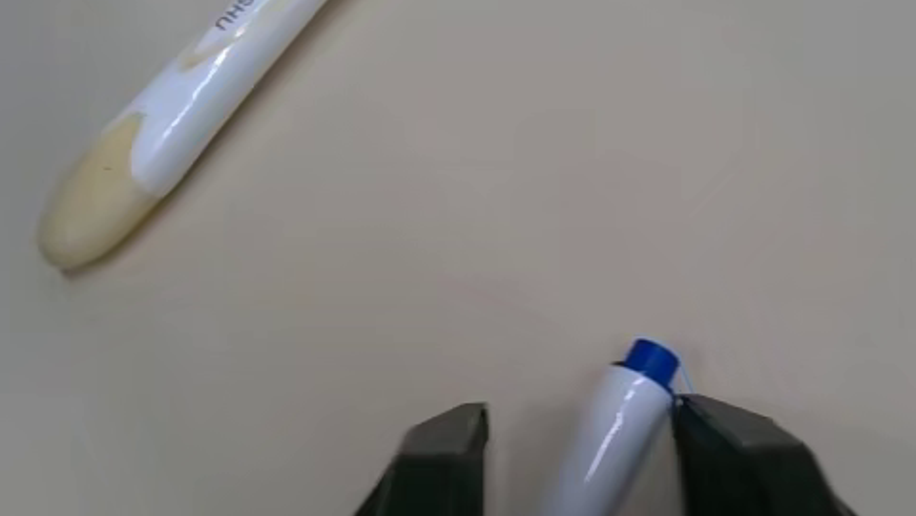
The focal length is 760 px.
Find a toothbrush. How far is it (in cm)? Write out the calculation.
Position in the image: (153, 142)
Edge pixels: (191, 44), (245, 95)
Span in the image = √((245 - 191)² + (95 - 44)²) = 74 px
True span ≈ 1.5 cm
Depth = focal length · true span / span in the image = 760 · 1.5 / 74 = 15.4 cm
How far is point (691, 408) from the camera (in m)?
0.09
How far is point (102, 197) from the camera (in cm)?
14.7
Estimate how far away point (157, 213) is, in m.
0.16
